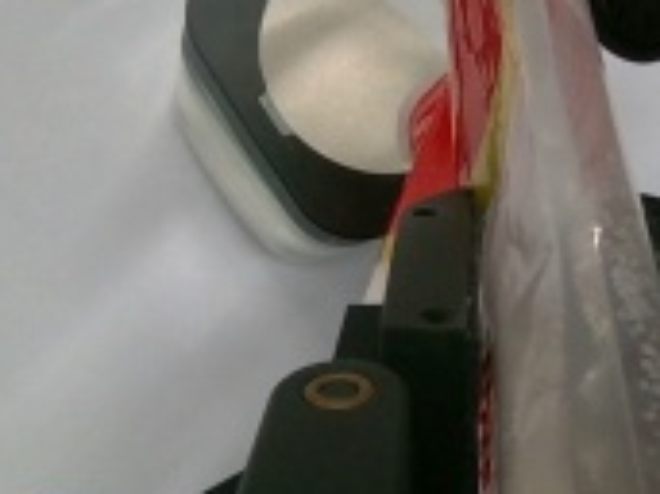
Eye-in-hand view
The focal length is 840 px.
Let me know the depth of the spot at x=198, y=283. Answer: Maybe 26.6 cm.
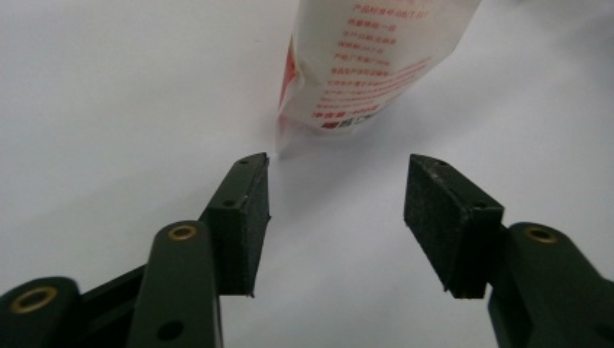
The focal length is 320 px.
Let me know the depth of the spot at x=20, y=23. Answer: Maybe 18.6 cm.
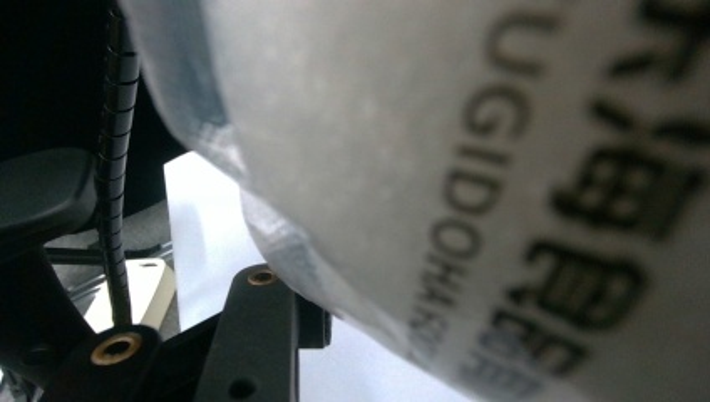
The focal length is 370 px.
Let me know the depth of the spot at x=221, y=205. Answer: Maybe 31.3 cm.
